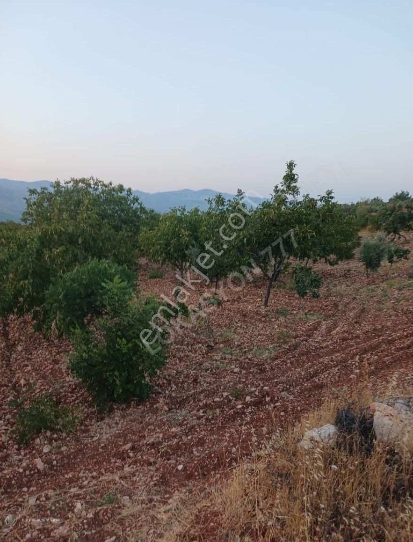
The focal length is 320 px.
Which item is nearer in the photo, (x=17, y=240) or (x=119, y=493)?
(x=119, y=493)

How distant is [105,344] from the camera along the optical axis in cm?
502

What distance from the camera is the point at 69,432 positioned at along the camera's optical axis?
15.5 ft

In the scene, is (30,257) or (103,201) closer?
(30,257)

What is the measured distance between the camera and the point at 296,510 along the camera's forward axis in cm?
253

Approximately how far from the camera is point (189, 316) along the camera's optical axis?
983 centimetres

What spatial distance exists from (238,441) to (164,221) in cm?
1256

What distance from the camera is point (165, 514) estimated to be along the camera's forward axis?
2.96 m

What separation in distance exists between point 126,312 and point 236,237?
17.9ft

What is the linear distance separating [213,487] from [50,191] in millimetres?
14719

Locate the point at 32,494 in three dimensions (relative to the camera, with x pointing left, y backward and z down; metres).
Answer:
(1.93, -3.53, 2.48)

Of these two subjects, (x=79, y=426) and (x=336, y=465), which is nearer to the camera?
(x=336, y=465)

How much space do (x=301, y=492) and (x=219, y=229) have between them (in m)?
8.68

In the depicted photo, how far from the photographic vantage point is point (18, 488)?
3671mm

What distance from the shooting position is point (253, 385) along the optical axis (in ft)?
18.8

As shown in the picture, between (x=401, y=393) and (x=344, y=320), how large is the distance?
441 cm

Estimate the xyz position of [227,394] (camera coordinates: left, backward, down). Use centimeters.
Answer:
(-36, -549, 213)

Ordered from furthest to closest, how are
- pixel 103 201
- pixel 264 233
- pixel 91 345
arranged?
1. pixel 103 201
2. pixel 264 233
3. pixel 91 345

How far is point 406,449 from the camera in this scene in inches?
111

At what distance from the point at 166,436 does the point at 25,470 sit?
1771 mm

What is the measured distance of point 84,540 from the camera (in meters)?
2.81

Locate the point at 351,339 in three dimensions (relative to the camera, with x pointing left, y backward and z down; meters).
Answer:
(-3.36, -7.34, 1.59)

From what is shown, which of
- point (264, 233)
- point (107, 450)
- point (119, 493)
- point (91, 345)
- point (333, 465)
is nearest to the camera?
point (333, 465)
